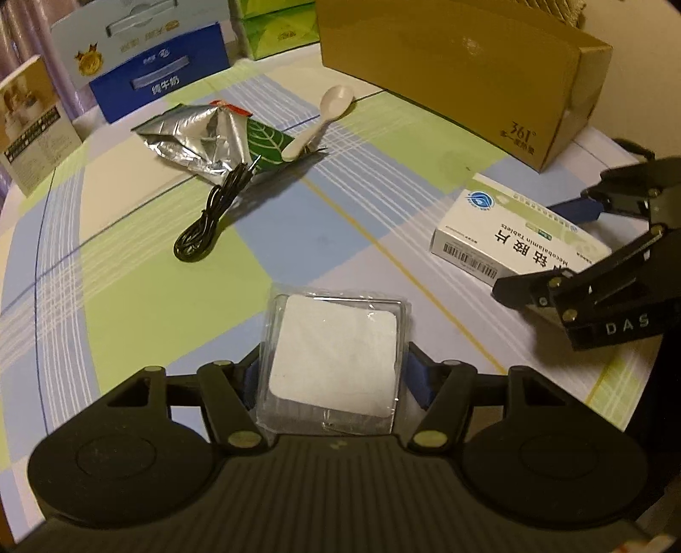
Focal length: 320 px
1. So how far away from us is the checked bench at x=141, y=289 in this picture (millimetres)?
Roughly 205 mm
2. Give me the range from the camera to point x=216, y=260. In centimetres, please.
Roughly 21.5 cm
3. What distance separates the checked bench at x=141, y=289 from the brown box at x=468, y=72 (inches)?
Roughly 13.2 in
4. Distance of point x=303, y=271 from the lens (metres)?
Roughly 0.205 m
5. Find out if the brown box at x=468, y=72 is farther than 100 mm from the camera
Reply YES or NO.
YES
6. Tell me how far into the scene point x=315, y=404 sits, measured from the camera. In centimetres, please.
Roughly 12.0 cm
